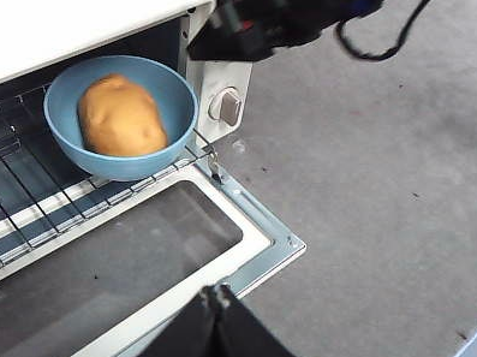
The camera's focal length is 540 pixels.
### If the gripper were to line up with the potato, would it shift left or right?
left

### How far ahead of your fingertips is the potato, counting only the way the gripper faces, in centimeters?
approximately 33.1 cm

